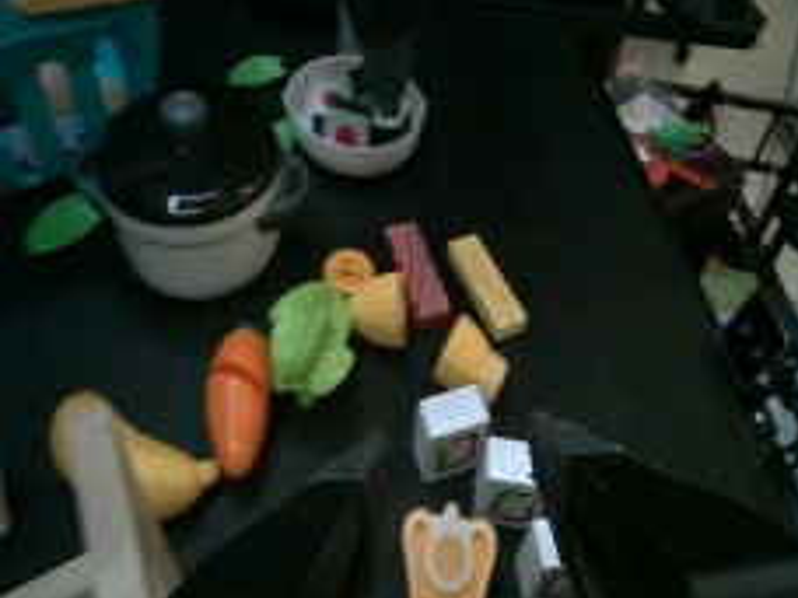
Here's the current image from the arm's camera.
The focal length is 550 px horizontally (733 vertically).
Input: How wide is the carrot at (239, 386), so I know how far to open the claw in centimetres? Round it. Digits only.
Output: 3
